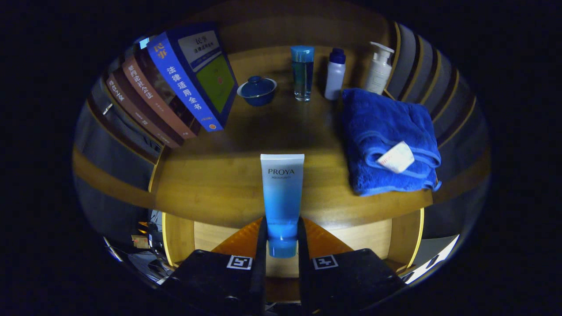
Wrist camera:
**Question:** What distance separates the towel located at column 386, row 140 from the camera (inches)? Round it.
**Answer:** About 5 inches.

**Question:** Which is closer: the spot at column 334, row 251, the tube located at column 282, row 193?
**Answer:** Closer: the spot at column 334, row 251

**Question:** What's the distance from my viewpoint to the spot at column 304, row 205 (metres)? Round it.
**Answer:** 0.18 metres from the camera.

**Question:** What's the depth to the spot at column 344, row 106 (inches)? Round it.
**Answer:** About 7 inches.

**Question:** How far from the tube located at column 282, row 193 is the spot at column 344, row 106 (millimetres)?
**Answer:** Close to 173 millimetres.

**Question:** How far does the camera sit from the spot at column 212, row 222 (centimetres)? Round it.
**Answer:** The depth is 17 centimetres.

